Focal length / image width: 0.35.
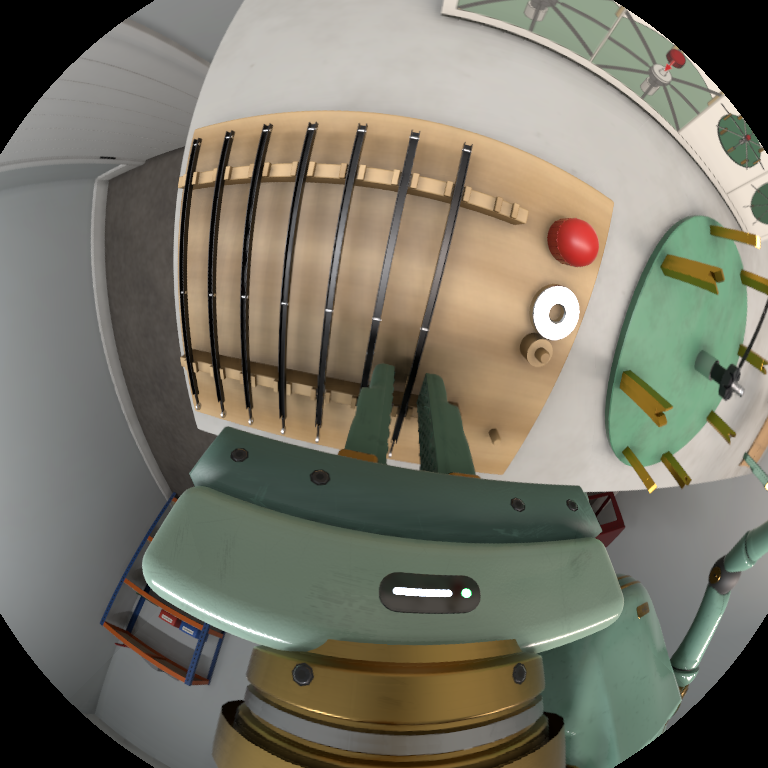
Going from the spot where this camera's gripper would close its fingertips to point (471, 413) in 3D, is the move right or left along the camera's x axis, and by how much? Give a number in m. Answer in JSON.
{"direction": "right", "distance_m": 0.048}

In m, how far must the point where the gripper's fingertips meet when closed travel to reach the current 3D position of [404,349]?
0.02

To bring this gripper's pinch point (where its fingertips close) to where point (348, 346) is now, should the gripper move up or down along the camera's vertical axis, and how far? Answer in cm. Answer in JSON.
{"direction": "up", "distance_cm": 2.3}

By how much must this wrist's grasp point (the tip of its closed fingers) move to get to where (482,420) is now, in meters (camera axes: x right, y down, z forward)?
(0.057, 0.026, 0.030)

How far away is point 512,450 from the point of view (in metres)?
0.19

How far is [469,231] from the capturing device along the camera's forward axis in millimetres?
124

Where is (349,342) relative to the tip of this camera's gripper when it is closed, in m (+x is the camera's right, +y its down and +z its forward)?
(-0.033, -0.025, 0.008)

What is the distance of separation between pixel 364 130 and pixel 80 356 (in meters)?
1.90

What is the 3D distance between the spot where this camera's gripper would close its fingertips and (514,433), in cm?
10.0

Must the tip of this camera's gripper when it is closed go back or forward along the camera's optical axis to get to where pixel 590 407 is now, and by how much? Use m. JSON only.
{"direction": "forward", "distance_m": 0.038}

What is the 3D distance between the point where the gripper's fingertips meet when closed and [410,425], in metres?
0.05

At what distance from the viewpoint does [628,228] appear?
0.378ft

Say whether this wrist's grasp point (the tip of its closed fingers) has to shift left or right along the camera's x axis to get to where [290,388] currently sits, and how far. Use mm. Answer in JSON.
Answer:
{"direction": "left", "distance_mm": 69}

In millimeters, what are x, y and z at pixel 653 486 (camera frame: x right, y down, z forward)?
(263, 100, 154)

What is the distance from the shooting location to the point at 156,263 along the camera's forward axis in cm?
87.6

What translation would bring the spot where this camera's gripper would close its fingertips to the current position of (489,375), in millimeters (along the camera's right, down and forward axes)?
(55, -6, 12)

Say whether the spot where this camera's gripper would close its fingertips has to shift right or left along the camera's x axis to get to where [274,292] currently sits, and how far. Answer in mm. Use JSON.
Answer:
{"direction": "left", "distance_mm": 79}

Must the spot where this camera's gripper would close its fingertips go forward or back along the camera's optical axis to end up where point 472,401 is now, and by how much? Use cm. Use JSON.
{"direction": "forward", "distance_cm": 2.3}

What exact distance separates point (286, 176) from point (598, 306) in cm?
21.8

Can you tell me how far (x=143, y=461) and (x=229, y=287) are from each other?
2.36 m
